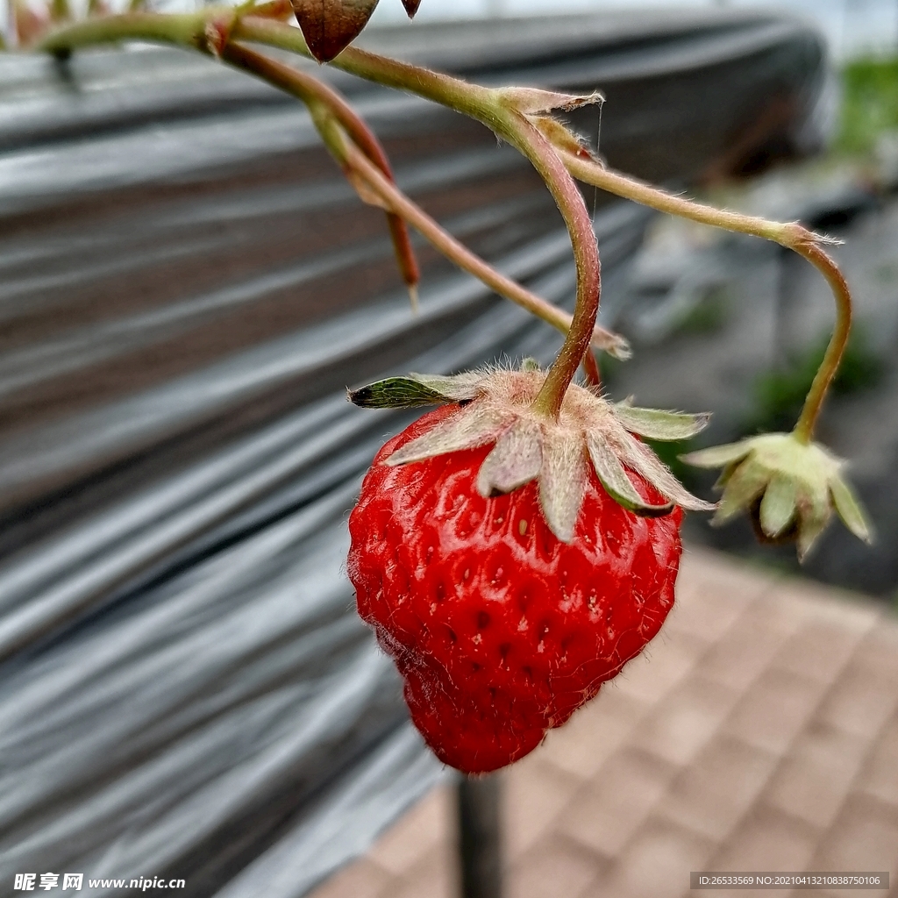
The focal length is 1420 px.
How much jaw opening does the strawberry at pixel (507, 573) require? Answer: 31 mm
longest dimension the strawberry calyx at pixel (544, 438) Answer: 35 mm
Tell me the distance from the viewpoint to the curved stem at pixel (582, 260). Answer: 112 mm
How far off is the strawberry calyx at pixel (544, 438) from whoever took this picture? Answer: 128 mm
